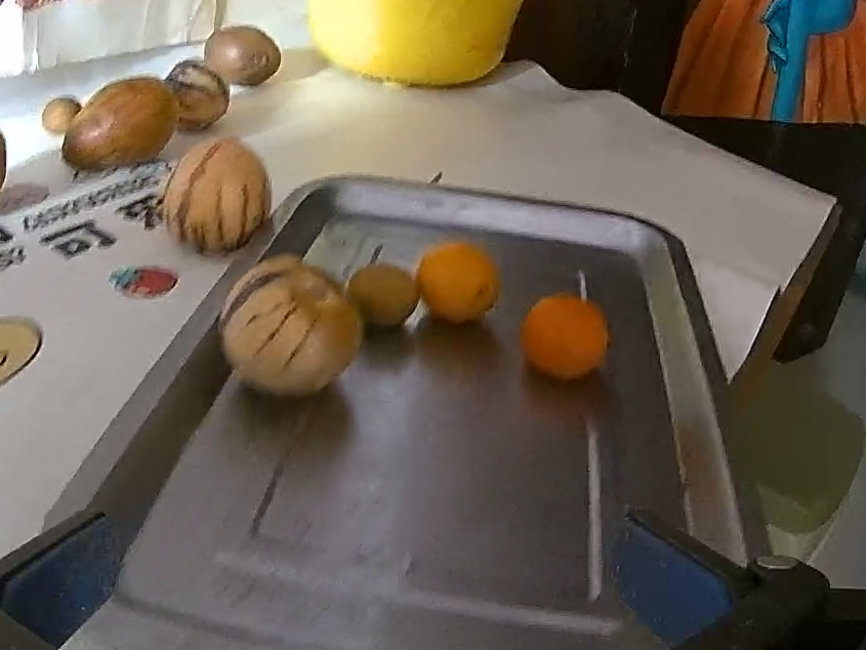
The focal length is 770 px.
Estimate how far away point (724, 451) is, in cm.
23.7
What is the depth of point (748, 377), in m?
0.33
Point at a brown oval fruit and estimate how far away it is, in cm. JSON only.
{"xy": [119, 121], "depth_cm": 41.1}
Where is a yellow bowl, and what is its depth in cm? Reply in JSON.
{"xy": [416, 21], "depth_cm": 54.7}
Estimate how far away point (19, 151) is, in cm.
45.2
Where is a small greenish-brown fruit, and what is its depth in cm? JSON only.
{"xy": [383, 293], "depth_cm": 30.8}
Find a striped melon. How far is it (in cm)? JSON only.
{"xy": [291, 326], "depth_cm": 24.9}
